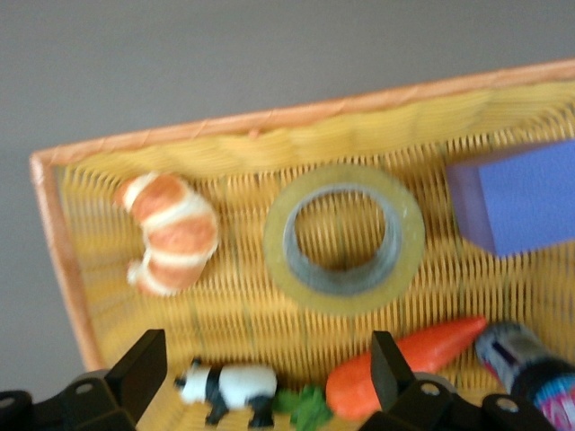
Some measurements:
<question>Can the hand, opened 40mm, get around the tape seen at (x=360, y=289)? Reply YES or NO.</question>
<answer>NO</answer>
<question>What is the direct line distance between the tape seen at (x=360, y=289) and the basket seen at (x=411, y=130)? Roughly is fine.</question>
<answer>about 120mm</answer>
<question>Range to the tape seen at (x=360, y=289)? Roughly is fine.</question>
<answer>about 259mm</answer>
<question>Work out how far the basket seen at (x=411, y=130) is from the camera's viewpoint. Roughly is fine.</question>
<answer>about 244mm</answer>
